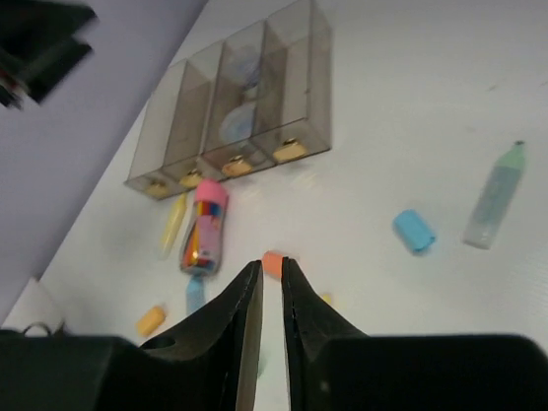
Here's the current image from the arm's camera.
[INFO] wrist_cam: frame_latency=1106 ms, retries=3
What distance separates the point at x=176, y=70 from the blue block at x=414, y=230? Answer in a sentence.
They're about 0.51 m apart.
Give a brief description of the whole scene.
A black two-fingered gripper reaches over a pale surface scattered with small colourful items. Behind them is a see-through box divided into compartments, with a clear container of colourful contents in front of it. A translucent green-tipped tube lies off to the right.
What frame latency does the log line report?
1106 ms
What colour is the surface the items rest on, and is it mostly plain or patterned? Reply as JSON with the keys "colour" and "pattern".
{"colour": "white", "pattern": "plain"}
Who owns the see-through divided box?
The photo can't tell us who owns it.
